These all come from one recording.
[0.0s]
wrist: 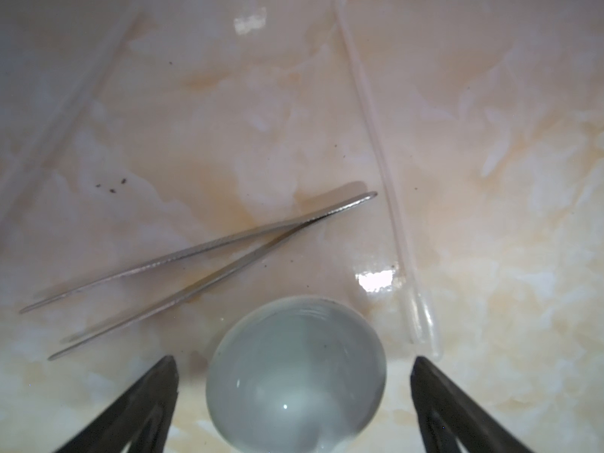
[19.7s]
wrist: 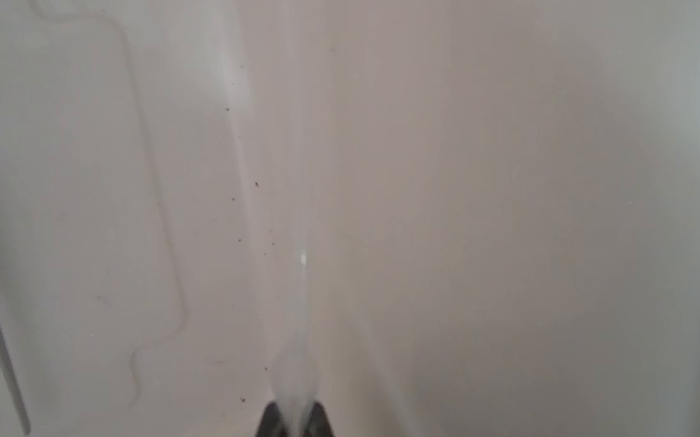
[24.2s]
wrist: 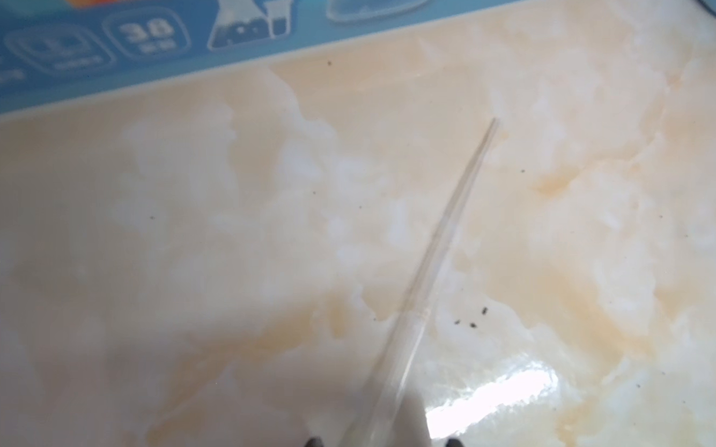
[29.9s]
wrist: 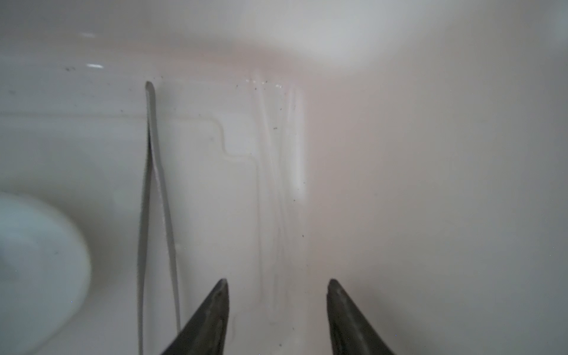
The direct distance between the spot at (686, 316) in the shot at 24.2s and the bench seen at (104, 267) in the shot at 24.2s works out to 18.1 cm.
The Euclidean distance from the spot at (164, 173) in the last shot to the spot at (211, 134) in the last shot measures 3.2 cm.
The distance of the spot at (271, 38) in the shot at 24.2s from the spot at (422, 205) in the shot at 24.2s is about 5.5 cm.
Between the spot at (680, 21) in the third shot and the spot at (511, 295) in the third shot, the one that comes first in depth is the spot at (511, 295) in the third shot.
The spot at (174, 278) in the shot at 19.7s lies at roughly 13.5 cm from the camera.
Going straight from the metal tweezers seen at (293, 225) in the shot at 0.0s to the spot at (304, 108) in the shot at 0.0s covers 4.3 cm.
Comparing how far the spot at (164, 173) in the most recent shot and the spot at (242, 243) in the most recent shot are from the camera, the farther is the spot at (242, 243) in the most recent shot.
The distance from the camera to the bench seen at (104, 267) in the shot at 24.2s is 9.3 cm.
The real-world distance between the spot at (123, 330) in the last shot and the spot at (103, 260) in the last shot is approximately 3.9 cm.
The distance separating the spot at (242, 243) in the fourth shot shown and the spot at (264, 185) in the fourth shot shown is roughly 3.7 cm.
